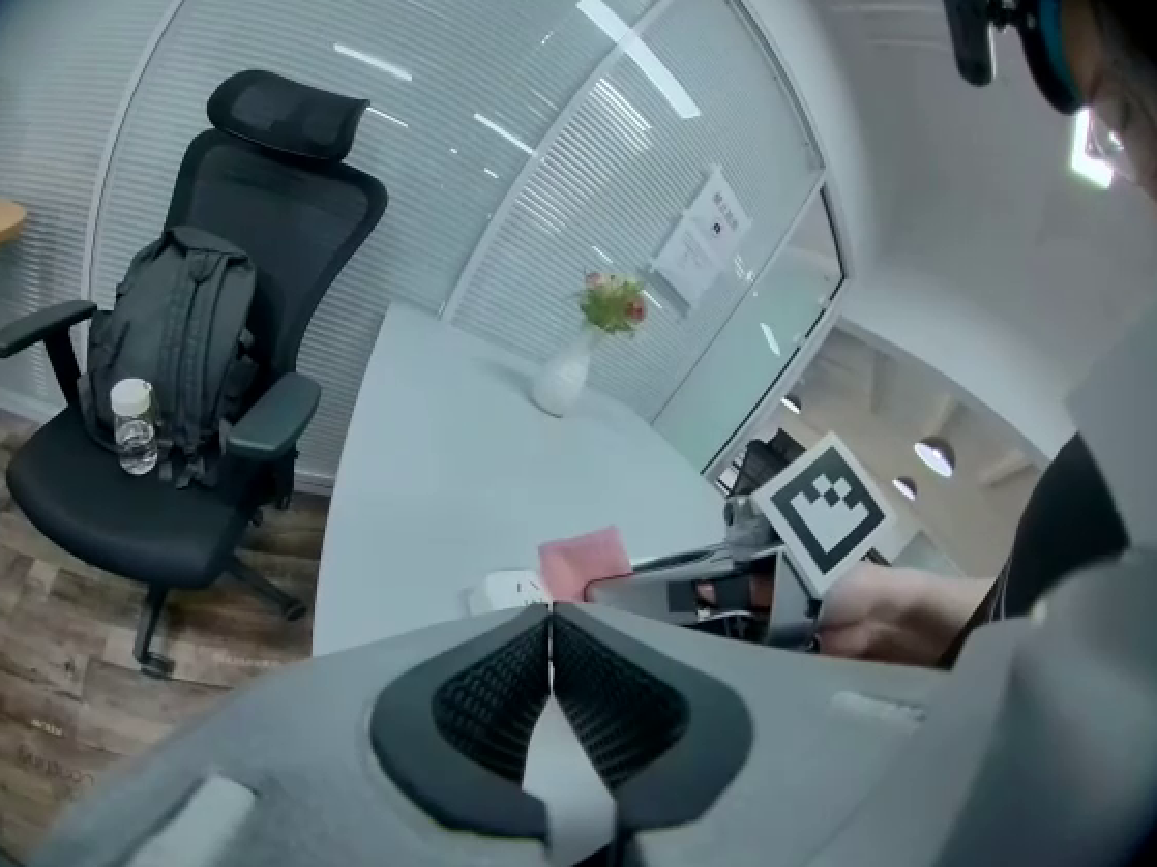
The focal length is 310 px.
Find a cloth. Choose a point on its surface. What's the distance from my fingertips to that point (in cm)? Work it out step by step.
Where the fingertips would meet: pixel (580, 594), depth ≈ 11.0 cm
Cloth: pixel (595, 555), depth ≈ 21.9 cm
Ahead = object depth − fingertip depth = 21.9 − 11.0 = 10.9 cm
Right of the fingertips ≈ 1.8 cm
Down from the fingertips ≈ 2.3 cm
Total distance = √(ahead² + right² + down²) = √(10.9² + 1.8² + 2.3²) = 11.3 cm
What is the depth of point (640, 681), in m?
0.062
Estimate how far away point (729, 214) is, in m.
0.992
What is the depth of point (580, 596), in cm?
21.2
